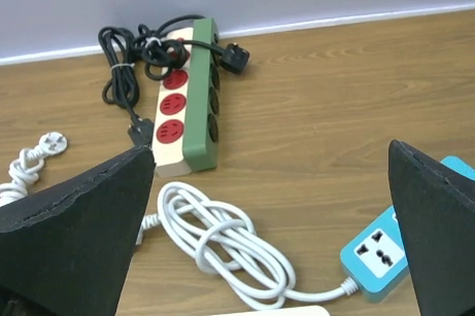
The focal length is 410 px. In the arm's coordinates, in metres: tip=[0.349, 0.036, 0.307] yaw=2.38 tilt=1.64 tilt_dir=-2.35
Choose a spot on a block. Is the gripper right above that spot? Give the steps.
Block: at (389, 247)
Spot straight below the gripper: below the picture
Error right in the picture: about 0.052 m
Error up in the picture: about 0.067 m
Picture right, in the arm's axes = (cos(yaw), sin(yaw)) = (cos(2.38), sin(2.38)) = (-0.724, 0.690)
Picture up, in the arm's axes = (-sin(yaw), cos(yaw)) = (-0.690, -0.724)
Move = error right * picture right + error up * picture up = 0.052 * (-0.724, 0.690) + 0.067 * (-0.690, -0.724) = (-0.084, -0.013) m
New position = tip + move = (0.349, 0.036) + (-0.084, -0.013) = (0.265, 0.023) m
Distance to move = sqrt((-0.084)^2 + (-0.013)^2) = 0.085 m
Lined up (within 0.02 m)? 0.085 >= 0.02, so no
